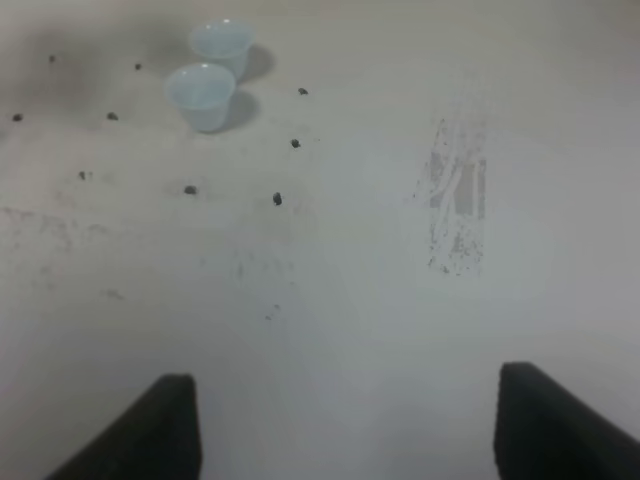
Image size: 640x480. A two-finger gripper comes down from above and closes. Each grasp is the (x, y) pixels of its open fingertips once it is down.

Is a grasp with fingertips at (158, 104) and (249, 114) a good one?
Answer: Yes

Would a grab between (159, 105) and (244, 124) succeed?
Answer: Yes

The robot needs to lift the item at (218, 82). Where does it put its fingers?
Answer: [[158, 116], [250, 101]]

